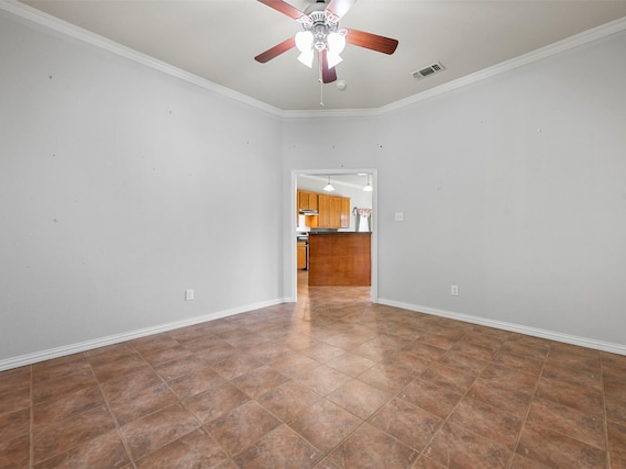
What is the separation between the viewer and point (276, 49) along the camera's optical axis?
2236 millimetres

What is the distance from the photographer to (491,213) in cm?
313

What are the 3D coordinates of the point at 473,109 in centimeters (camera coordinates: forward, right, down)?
(327, 191, -149)

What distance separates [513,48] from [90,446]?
4.49m

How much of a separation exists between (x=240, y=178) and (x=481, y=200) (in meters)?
3.02

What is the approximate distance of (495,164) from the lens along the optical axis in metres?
3.09

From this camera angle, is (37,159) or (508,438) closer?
(508,438)

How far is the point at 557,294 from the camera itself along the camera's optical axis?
2704 millimetres

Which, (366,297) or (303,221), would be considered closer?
(366,297)

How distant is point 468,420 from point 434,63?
330 cm

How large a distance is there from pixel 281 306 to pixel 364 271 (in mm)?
2147

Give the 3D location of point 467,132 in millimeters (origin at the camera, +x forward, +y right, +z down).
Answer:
(3322, 1861, -1232)

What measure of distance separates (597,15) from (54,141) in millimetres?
4761

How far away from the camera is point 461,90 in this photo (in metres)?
3.36

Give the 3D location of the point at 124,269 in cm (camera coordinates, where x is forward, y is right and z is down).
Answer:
(284, -187, 35)

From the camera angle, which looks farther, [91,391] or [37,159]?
[37,159]

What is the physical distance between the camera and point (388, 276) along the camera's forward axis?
13.5 feet

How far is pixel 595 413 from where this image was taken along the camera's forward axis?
1620mm

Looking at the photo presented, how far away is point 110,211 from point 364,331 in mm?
2842

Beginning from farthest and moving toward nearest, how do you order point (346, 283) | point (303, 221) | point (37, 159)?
point (303, 221) → point (346, 283) → point (37, 159)

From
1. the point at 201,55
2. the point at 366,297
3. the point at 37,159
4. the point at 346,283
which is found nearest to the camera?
the point at 37,159

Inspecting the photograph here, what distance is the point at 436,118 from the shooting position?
3589 millimetres

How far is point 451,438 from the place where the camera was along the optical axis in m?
1.44
